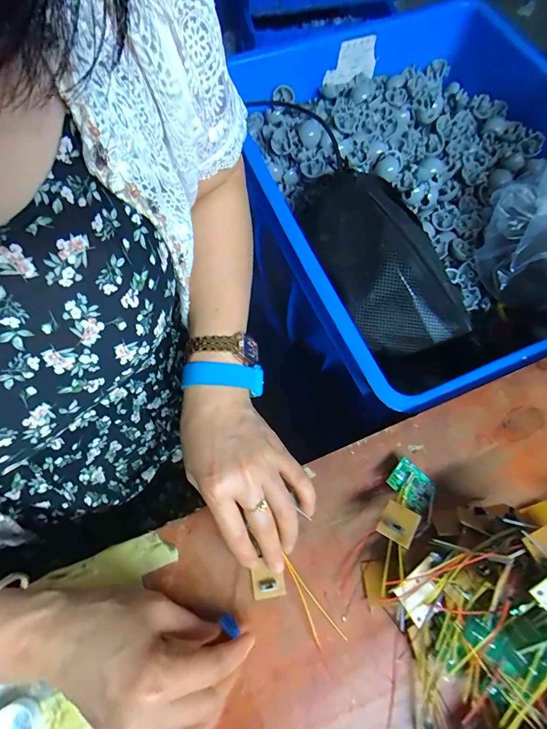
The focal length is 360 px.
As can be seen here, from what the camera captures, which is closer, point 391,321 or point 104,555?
point 104,555

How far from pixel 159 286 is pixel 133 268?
2.6 centimetres

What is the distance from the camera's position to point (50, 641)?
21.6 centimetres

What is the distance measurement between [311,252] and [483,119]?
56.4 centimetres

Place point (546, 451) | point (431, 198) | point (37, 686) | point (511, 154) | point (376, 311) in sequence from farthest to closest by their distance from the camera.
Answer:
point (511, 154), point (431, 198), point (376, 311), point (546, 451), point (37, 686)

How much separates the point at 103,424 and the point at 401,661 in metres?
0.307

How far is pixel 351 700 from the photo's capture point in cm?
27.0

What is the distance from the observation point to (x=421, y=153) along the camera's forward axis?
0.619m

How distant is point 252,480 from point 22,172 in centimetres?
22.1

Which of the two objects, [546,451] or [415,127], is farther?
[415,127]

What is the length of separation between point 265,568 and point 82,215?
0.918 ft

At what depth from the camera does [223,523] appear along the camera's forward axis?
0.267 metres

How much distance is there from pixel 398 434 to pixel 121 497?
0.270 metres

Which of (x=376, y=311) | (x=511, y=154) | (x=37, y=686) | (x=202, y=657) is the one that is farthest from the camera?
(x=511, y=154)

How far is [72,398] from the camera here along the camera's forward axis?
216mm

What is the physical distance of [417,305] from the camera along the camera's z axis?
0.461 metres

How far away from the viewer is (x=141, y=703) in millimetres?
201

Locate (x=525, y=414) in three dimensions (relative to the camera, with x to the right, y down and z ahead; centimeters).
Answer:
(24.4, 4.9, 35.3)

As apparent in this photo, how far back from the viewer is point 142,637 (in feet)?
0.724

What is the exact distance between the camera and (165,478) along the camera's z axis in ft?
1.320

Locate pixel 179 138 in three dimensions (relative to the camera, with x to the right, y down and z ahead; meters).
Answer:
(-0.060, -0.144, 0.232)

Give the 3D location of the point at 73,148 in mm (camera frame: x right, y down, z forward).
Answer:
(-95, -102, 173)

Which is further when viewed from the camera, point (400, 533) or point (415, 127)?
point (415, 127)
